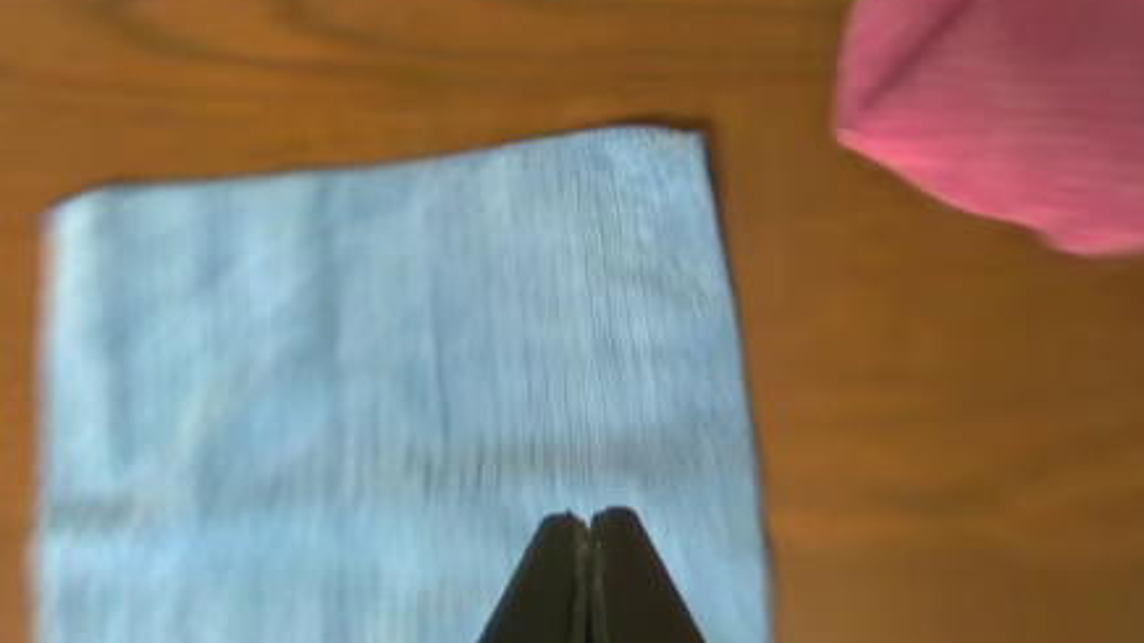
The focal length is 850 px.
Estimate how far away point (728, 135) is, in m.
0.36
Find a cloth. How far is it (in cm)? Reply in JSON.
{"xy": [389, 358], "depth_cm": 36.4}
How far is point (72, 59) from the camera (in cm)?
39.9
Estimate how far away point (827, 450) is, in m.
0.34
